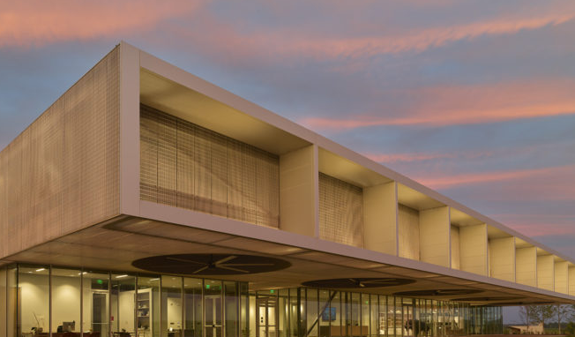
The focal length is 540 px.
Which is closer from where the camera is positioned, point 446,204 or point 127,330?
point 127,330

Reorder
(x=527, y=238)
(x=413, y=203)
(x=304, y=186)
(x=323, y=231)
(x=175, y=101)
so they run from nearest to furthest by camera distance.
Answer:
(x=175, y=101), (x=304, y=186), (x=323, y=231), (x=413, y=203), (x=527, y=238)

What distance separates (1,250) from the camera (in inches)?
766

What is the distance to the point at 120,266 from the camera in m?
21.4

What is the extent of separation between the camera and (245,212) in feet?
65.8

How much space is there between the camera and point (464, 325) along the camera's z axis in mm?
56967

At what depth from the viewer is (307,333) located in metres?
33.9

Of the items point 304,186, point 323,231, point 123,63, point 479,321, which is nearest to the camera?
point 123,63

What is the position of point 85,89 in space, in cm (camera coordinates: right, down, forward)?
(-564, -221, 1484)

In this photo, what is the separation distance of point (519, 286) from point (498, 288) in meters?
3.31

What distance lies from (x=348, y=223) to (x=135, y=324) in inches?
437

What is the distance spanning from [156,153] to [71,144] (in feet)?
8.67

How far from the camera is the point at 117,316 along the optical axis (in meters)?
21.9

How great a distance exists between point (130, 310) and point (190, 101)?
10.6m

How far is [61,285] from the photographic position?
20673mm

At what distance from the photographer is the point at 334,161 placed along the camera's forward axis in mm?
23417

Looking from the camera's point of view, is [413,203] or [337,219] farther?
[413,203]

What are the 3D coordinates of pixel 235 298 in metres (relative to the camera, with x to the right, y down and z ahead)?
(-2.63, 6.60, 27.32)

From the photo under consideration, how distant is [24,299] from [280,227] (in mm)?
10250

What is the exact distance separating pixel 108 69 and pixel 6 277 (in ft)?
39.2

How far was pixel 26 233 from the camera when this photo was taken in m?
17.4

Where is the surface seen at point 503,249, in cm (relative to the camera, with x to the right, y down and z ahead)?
(1718, 647, 4477)

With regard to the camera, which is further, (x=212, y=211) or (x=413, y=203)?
(x=413, y=203)
